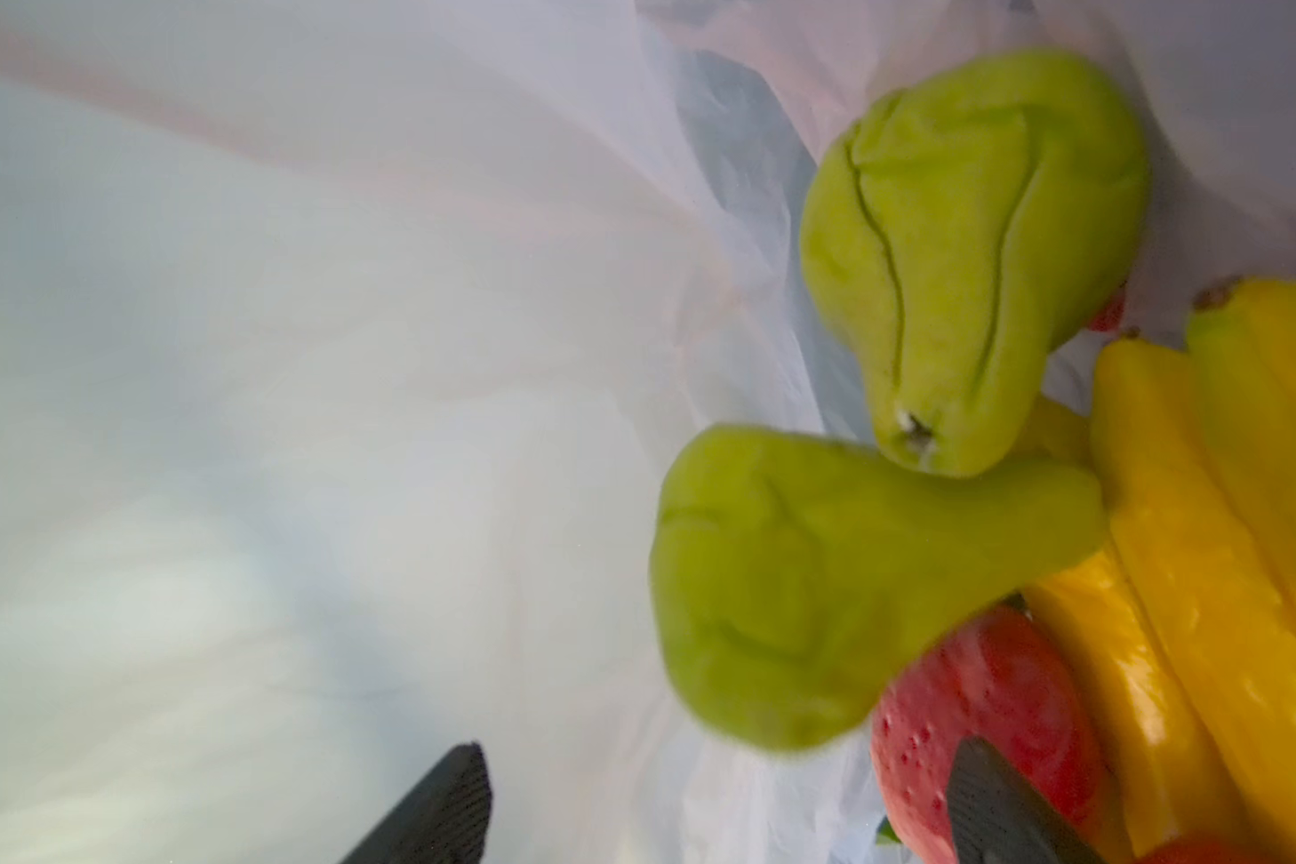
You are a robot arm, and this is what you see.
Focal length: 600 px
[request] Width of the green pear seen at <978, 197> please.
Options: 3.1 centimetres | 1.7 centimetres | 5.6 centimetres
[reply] 5.6 centimetres
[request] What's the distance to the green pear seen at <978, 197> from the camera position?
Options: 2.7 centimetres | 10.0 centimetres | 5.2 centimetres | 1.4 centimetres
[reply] 10.0 centimetres
